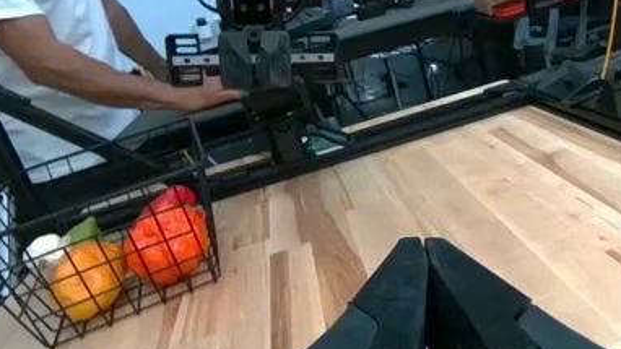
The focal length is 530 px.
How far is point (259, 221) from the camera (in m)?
0.64
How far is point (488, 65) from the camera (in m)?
2.90
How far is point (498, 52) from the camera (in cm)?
292.9
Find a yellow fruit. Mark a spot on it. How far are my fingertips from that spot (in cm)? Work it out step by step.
Where the fingertips would meet: pixel (432, 260), depth ~ 10.9 cm
Yellow fruit: pixel (90, 263), depth ~ 49.8 cm
Ahead = object depth - fingertip depth = 49.8 - 10.9 = 38.9 cm
Right of the fingertips ~ -28.8 cm
Down from the fingertips ~ 7.0 cm
Distance = sqrt(ahead**2 + right**2 + down**2) = sqrt(38.9**2 + (-28.8)**2 + 7.0**2) = 48.9 cm
